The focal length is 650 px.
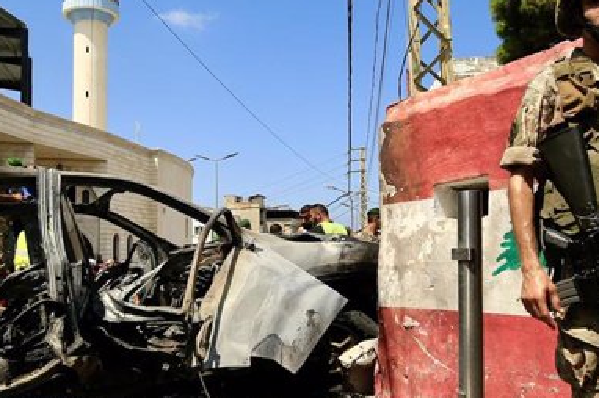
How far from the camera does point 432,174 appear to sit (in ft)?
12.2

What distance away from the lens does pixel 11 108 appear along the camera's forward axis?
17.9 meters

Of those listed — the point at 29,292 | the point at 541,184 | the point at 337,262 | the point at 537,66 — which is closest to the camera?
the point at 541,184

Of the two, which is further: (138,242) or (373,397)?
(138,242)

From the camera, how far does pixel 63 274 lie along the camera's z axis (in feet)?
10.6

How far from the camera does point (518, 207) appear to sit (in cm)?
211

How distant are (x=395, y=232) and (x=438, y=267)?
41 centimetres

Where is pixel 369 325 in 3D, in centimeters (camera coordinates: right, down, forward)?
(50, 91, 464)

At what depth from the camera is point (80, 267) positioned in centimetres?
333

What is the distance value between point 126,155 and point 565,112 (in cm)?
2232

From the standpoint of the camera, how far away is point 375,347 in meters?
4.27

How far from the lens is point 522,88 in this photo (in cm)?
326

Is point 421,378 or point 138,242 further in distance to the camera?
point 138,242

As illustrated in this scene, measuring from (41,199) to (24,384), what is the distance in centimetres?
111

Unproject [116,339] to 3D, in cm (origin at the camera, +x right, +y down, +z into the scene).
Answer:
(-96, 74, 328)

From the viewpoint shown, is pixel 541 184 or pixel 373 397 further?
pixel 373 397

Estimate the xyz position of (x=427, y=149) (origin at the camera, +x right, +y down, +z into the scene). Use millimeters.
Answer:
(718, -273, 3764)

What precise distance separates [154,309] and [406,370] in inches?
59.0

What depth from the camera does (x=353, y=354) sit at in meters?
4.27

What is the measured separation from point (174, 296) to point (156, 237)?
0.73m

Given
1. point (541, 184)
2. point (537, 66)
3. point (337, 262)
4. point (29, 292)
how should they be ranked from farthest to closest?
1. point (337, 262)
2. point (29, 292)
3. point (537, 66)
4. point (541, 184)

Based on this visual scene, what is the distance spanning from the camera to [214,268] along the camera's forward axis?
4231 millimetres

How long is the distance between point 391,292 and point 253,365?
3.27 feet
